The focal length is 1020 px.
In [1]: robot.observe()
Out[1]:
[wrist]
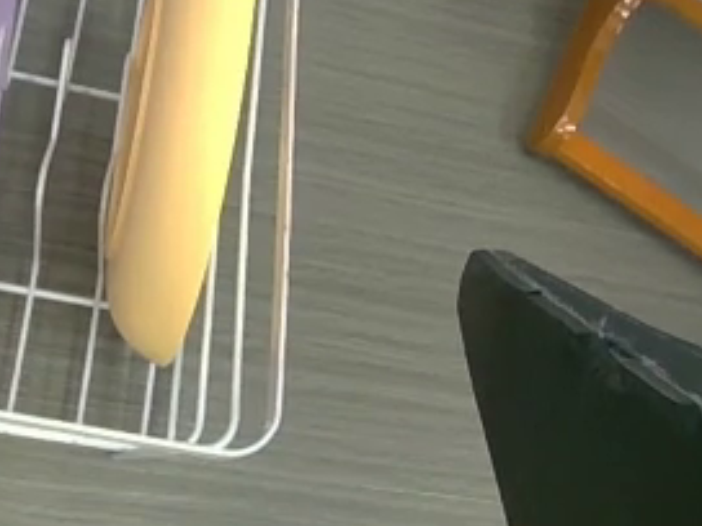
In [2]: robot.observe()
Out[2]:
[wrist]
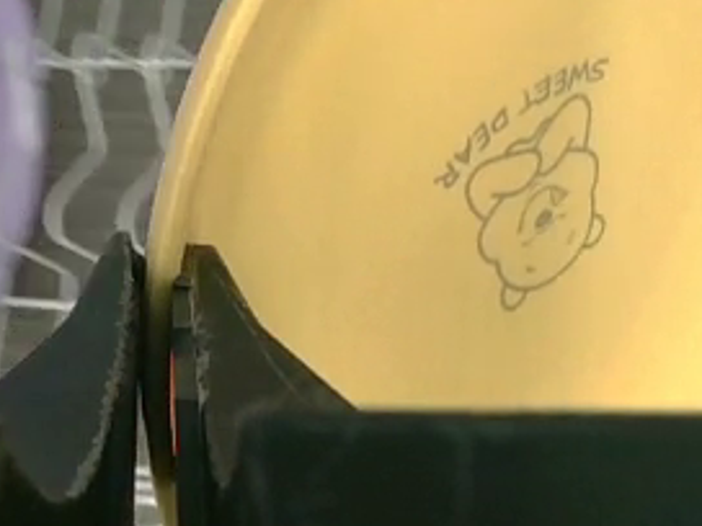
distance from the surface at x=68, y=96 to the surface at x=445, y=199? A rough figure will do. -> Roughly 316 millimeters.
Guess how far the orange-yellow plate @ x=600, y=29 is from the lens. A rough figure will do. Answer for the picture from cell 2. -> The camera is 193 millimeters from the orange-yellow plate @ x=600, y=29.
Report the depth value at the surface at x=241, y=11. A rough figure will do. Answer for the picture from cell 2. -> 123 millimeters.
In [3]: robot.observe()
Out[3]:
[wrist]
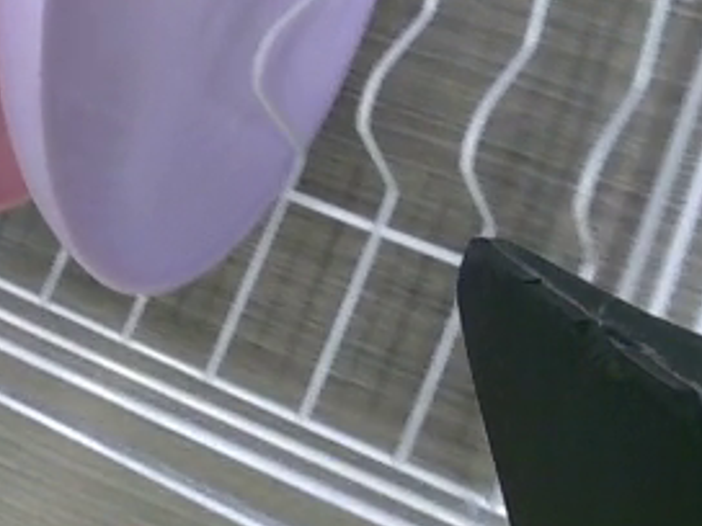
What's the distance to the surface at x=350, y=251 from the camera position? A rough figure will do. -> The depth is 336 millimeters.
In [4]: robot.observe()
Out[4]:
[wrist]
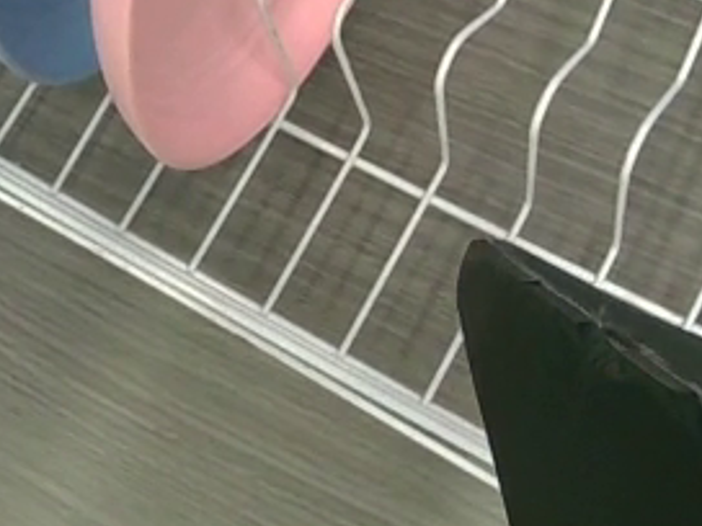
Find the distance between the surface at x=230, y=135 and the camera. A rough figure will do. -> Looks like 334 millimeters.
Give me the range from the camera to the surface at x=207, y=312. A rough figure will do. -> 366 millimeters or so.
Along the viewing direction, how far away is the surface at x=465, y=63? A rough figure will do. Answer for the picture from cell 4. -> That's 386 millimeters.
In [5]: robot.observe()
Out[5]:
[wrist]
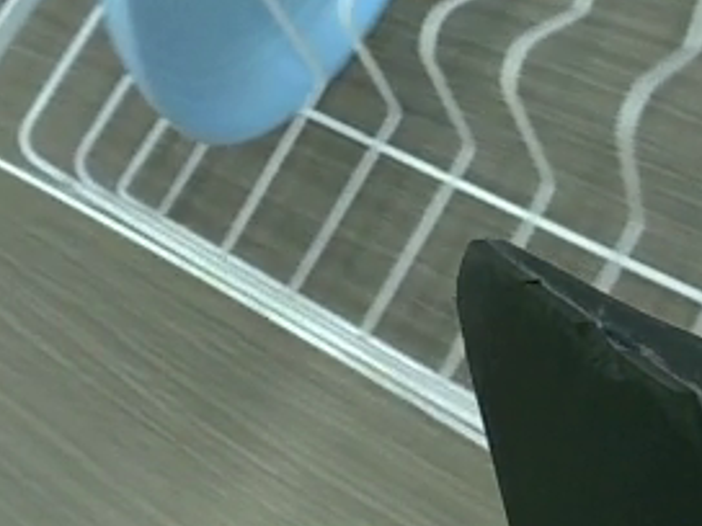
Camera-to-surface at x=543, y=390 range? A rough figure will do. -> It's 126 millimeters away.
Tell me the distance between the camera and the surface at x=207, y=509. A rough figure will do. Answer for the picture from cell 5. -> It's 366 millimeters away.
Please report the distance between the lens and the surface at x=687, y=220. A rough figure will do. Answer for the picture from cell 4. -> 373 millimeters or so.
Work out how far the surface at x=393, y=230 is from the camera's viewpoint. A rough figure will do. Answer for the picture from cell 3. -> I'd say 333 millimeters.
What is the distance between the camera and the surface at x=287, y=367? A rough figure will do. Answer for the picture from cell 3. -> It's roughly 333 millimeters from the lens.
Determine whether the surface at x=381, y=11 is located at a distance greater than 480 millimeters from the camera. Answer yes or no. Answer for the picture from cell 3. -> No
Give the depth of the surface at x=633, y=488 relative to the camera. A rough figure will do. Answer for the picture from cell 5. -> Around 105 millimeters.
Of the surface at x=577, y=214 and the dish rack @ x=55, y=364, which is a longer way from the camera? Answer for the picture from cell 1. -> The surface at x=577, y=214 is the more distant one.
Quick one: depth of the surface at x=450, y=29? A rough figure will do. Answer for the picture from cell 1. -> The surface at x=450, y=29 sits about 636 millimeters away.
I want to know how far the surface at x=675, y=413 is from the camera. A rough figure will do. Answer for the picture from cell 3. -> Roughly 97 millimeters.
